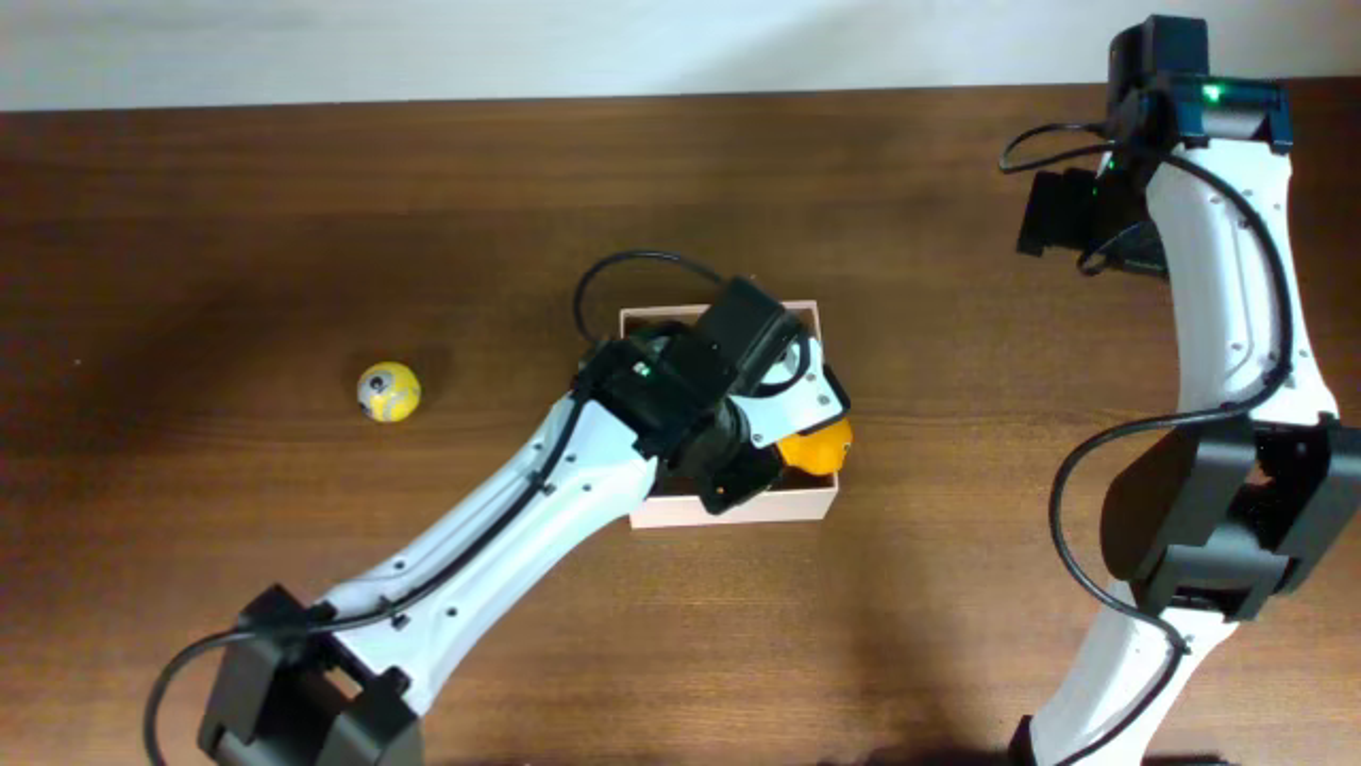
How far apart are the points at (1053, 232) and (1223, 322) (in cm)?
26.2
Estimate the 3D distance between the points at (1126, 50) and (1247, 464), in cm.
34.1
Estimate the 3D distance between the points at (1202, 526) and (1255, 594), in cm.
6.6
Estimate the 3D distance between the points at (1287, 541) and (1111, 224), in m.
0.286
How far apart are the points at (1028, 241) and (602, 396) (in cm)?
43.7
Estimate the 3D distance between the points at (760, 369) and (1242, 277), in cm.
27.3
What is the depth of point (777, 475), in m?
0.690
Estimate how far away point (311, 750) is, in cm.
44.9
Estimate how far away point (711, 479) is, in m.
0.705
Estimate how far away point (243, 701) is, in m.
0.434
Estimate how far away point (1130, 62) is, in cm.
67.4
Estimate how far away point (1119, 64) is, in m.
0.682
